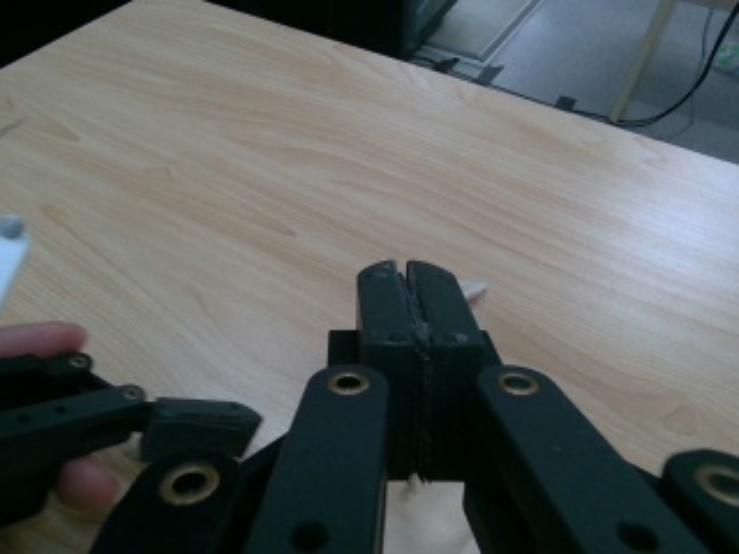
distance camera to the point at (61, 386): 16.6 cm
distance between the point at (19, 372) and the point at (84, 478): 4.1 cm
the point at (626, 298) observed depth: 24.9 cm
